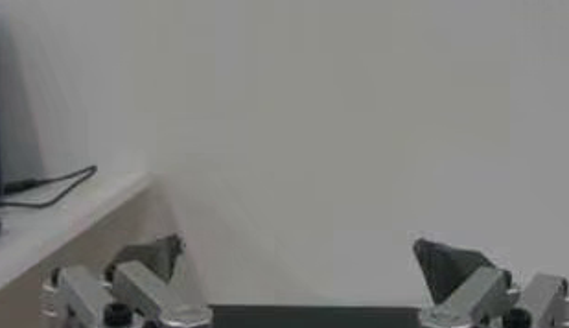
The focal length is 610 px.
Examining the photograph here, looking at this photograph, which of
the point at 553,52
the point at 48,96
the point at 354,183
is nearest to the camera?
the point at 553,52

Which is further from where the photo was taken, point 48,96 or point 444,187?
point 48,96

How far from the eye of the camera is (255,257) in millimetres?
777

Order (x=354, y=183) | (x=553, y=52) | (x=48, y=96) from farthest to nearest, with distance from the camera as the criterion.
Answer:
(x=48, y=96) > (x=354, y=183) > (x=553, y=52)

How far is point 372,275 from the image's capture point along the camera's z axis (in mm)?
745

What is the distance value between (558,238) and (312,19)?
0.371m

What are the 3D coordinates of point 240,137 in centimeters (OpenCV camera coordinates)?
(-5.5, -3.4, 75.3)

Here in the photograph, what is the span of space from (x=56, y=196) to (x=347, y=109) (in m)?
0.357

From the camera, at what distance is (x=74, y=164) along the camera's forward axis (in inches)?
32.01

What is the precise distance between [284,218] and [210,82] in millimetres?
191

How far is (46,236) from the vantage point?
56.5 centimetres

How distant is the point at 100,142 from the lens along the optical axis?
31.47 inches

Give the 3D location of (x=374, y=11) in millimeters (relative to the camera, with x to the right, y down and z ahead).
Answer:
(103, -175, 688)

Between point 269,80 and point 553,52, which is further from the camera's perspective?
point 269,80

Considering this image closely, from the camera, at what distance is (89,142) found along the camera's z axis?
80.3 cm

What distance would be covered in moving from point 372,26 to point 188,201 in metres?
0.318

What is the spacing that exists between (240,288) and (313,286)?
0.096 m

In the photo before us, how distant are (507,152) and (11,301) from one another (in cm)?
68.4

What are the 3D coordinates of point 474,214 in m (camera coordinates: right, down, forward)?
(0.216, 0.057, 0.704)

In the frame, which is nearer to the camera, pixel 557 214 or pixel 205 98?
pixel 557 214

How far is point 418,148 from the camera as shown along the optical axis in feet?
2.312

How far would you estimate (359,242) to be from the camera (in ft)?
2.432

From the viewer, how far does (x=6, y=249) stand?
0.537 m
